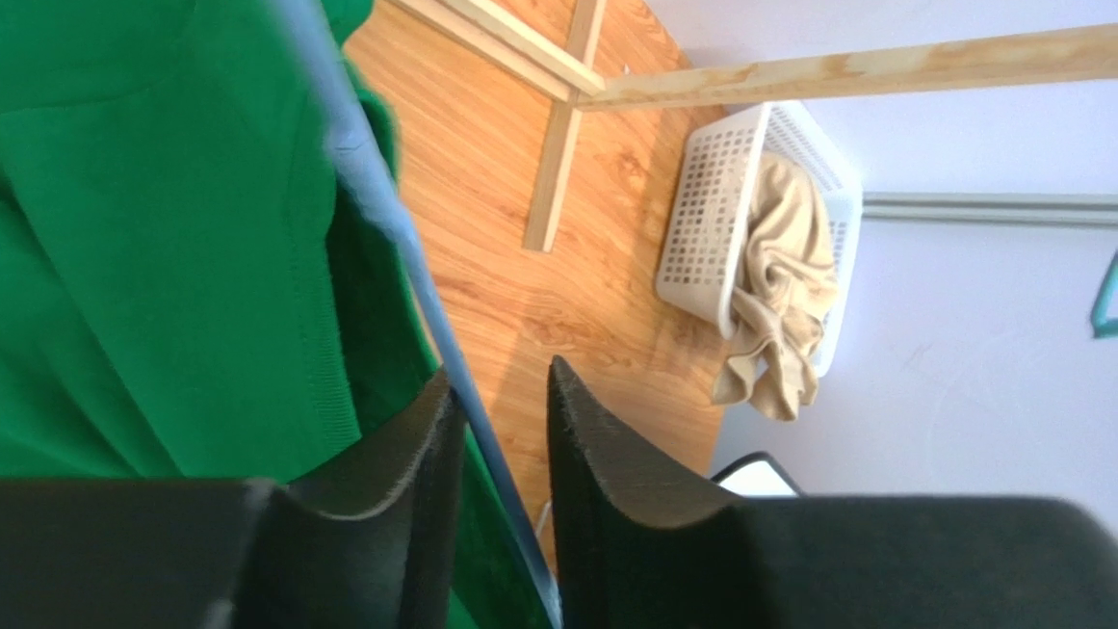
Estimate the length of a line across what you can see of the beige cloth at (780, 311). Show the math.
Physical size ~ 26.0 cm
Endpoints: (760, 411), (808, 176)
Size in pixels = sqrt((808 - 760)**2 + (411 - 176)**2) = 240 px
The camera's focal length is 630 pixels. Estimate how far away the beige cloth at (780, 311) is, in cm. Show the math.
Depth = focal length * physical size / size in pixels = 630 * 26.0 / 240 = 68.2 cm
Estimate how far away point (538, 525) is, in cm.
58.8
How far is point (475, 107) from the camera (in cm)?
47.7
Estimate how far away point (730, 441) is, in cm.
88.1
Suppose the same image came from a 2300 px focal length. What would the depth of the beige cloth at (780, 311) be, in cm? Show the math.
Depth = focal length * physical size / size in pixels = 2300 * 26.0 / 240 = 249.2 cm
